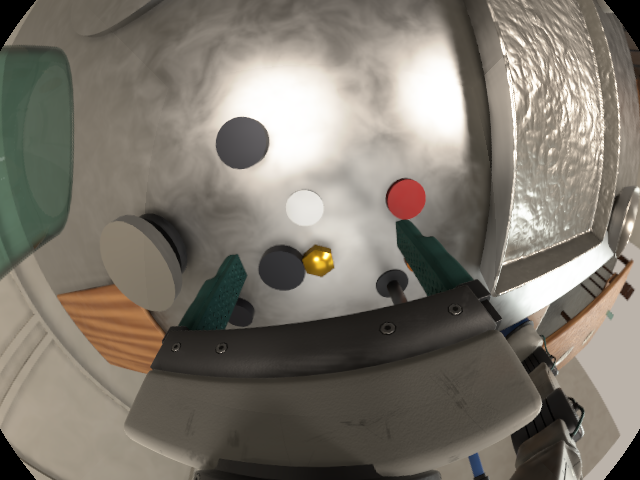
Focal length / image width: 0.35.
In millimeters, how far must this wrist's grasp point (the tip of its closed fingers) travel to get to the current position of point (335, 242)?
144

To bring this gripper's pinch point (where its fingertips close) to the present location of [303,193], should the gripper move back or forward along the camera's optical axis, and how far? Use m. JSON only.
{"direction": "forward", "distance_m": 0.108}

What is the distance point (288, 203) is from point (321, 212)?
0.042 metres

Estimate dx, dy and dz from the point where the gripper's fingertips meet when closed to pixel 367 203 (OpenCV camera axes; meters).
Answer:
(0.061, -0.052, 0.118)

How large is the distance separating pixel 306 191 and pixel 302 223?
0.041 metres

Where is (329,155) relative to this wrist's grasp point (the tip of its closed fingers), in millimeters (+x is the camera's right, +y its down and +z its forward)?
(13, -104, 92)

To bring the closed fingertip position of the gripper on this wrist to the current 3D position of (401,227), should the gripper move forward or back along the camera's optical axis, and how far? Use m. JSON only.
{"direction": "back", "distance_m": 0.019}

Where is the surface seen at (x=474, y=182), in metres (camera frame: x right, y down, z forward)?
(0.217, -0.081, 0.256)

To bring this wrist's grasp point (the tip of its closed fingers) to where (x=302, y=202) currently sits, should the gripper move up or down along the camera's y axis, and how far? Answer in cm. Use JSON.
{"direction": "up", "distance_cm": 5.2}

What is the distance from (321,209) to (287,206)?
0.041 m

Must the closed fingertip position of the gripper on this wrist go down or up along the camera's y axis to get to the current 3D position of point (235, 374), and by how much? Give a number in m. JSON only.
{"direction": "down", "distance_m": 0.030}

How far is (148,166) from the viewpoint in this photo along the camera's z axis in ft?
0.778

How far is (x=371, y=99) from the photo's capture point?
214mm

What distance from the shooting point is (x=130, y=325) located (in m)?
0.369

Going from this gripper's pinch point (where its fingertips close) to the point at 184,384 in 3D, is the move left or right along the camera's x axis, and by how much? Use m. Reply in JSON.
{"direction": "left", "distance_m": 0.037}

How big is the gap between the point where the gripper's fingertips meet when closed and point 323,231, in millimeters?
136

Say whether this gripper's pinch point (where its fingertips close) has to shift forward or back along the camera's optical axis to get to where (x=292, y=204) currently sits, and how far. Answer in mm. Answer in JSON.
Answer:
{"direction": "forward", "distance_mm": 114}

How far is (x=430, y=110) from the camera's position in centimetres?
21.7

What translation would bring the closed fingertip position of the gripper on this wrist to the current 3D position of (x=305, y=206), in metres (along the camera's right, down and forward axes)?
(-0.015, -0.047, 0.115)

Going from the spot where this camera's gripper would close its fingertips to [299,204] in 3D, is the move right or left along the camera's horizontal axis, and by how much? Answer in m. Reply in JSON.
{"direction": "left", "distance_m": 0.022}
